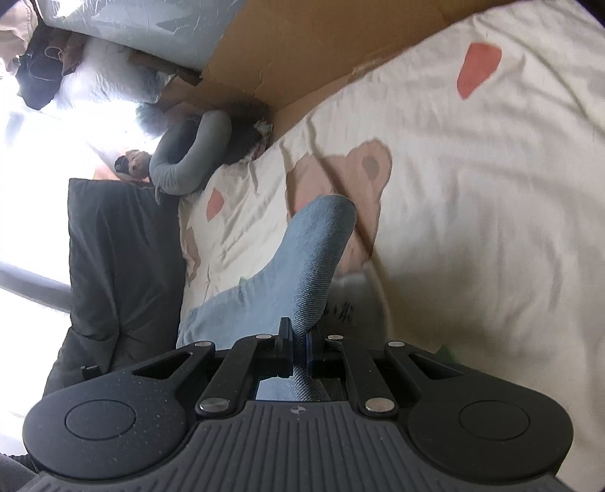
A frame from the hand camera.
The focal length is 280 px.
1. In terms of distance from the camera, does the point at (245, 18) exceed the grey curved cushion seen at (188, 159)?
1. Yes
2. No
2
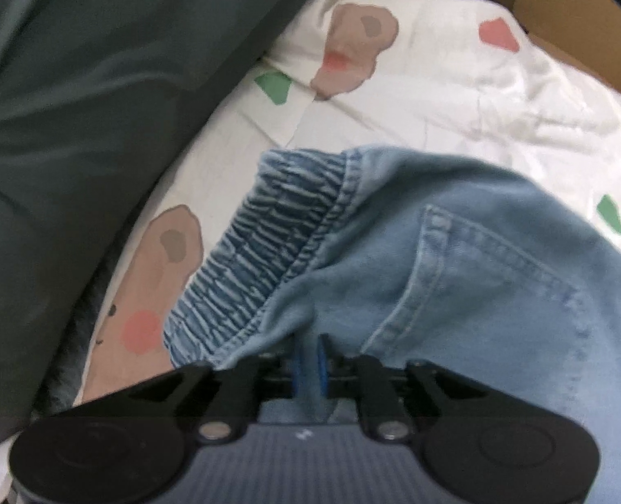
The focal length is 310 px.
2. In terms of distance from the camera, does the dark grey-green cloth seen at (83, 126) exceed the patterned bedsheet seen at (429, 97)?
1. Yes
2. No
2
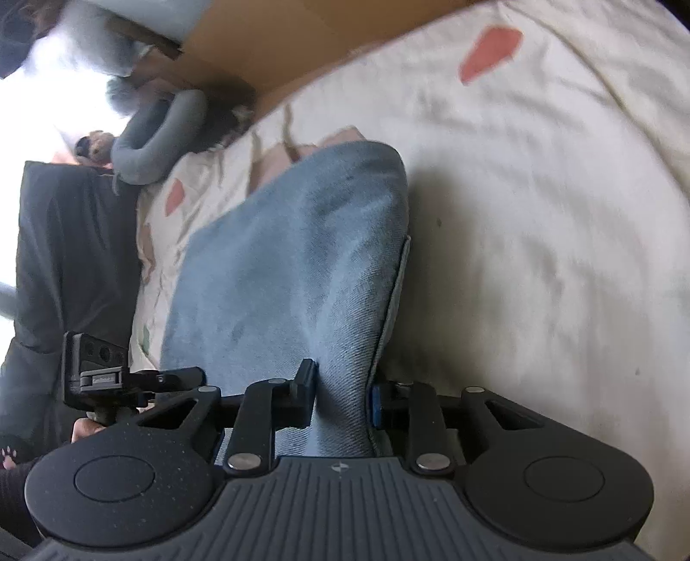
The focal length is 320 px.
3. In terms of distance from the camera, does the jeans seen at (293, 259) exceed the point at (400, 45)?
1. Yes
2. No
2
